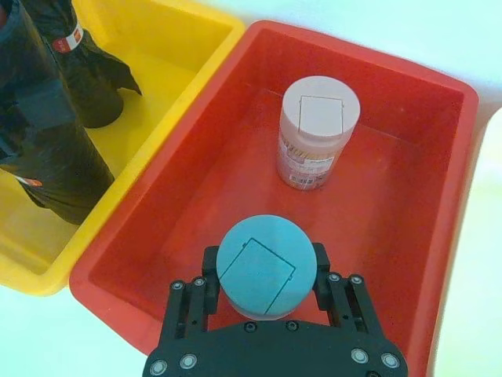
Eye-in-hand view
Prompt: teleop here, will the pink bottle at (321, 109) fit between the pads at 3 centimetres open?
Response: no

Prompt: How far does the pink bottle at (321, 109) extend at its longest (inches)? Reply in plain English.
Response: In the real world, the longest dimension of the pink bottle at (321, 109) is about 3.4 inches.

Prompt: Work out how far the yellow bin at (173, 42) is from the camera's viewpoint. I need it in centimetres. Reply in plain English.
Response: The camera sees the yellow bin at (173, 42) at a depth of 29.9 centimetres.

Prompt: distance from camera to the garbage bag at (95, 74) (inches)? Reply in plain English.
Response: In this image, the depth of the garbage bag at (95, 74) is roughly 9.7 inches.

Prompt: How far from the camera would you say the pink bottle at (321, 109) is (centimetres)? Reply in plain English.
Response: From the viewpoint of this photo, the pink bottle at (321, 109) is 19.5 centimetres away.

